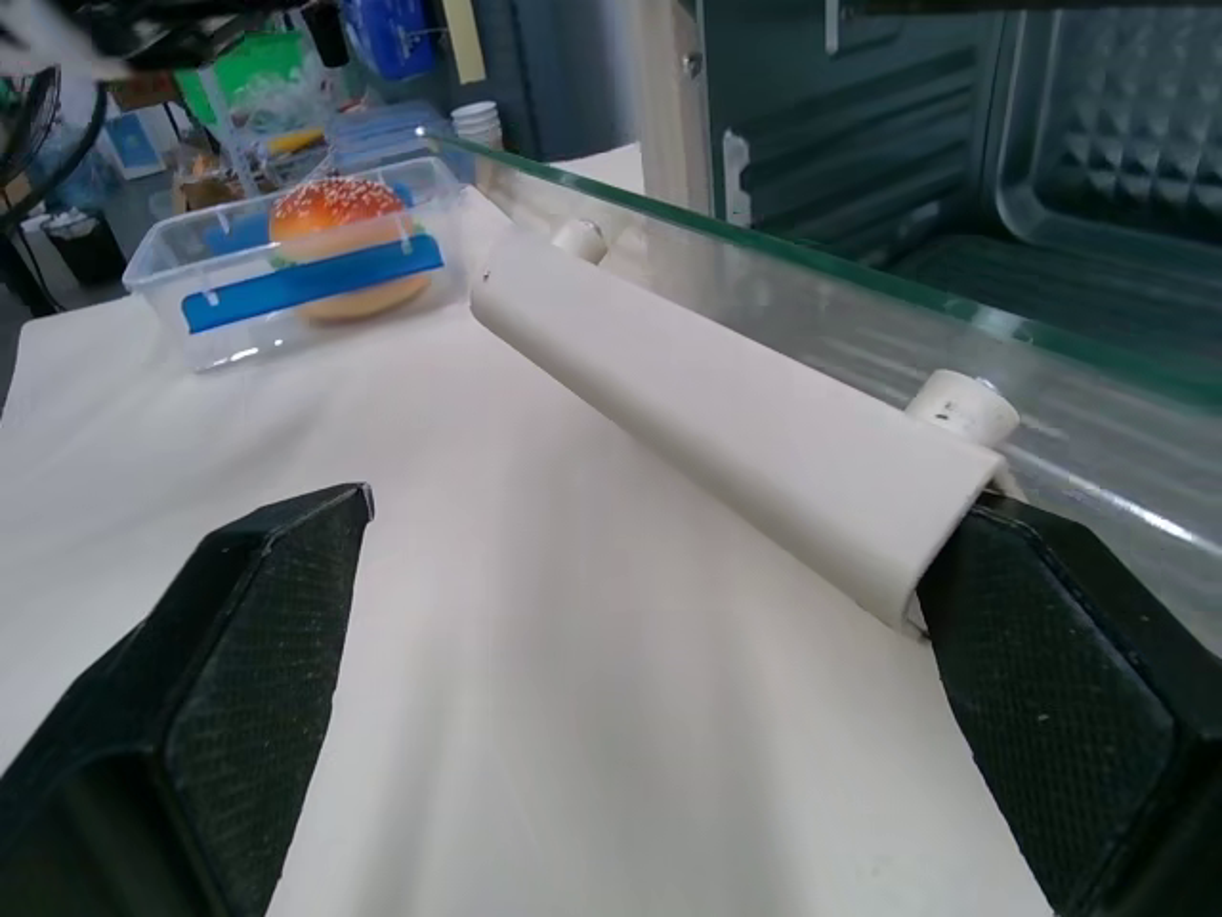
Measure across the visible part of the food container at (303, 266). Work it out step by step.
Physical size ≈ 17.7 cm
Edges: (151, 303), (457, 229)
Size in pixels = √((457 - 151)² + (303 - 229)²) = 315 px
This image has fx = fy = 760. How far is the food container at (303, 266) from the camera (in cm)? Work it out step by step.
Distance = focal length × physical size / size in pixels = 760 × 17.7 / 315 = 42.7 cm
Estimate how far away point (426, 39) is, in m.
0.879
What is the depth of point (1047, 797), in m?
0.069
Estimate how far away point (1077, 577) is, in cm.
6.8
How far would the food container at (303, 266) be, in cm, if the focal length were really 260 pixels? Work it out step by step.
Distance = focal length × physical size / size in pixels = 260 × 17.7 / 315 = 14.6 cm
